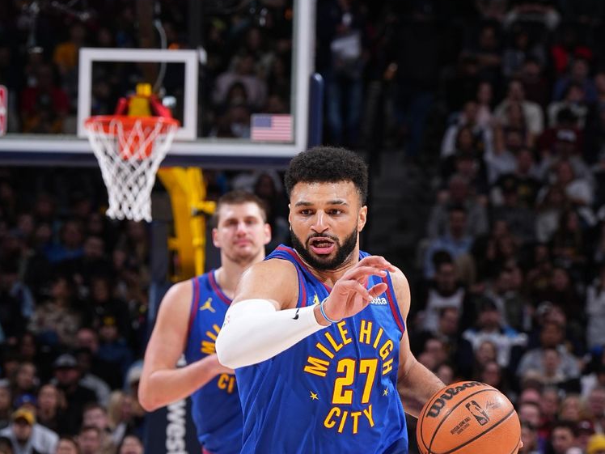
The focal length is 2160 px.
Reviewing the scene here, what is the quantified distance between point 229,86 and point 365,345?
43.1ft

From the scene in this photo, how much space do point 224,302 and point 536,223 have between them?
44.1 feet

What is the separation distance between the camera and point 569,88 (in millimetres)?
26917

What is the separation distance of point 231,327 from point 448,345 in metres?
14.2

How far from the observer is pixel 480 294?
22823 mm

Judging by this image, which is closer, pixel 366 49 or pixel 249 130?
pixel 249 130

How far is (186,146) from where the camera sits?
14.4 metres

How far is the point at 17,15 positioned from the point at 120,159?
23.9 ft

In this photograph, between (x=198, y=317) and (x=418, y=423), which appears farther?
(x=198, y=317)

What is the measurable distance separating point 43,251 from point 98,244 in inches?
30.9

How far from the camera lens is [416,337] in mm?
21464

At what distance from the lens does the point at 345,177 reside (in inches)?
307

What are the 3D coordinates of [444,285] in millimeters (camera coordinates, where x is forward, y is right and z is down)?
(22808, 1500, 615)

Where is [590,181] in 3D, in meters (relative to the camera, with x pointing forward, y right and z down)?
(25.65, 3.42, -0.54)

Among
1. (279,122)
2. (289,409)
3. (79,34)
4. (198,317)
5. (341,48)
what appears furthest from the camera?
(341,48)

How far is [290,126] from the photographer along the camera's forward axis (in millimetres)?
14697

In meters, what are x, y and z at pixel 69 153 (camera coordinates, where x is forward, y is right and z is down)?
(14.64, -1.58, -0.50)

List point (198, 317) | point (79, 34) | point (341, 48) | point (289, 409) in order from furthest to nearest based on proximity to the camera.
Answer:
point (341, 48)
point (79, 34)
point (198, 317)
point (289, 409)

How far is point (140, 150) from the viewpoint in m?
14.3

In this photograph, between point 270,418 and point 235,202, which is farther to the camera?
point 235,202

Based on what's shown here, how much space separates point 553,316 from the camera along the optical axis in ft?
70.6

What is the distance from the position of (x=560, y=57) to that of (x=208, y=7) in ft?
39.7

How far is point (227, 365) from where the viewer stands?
24.5ft
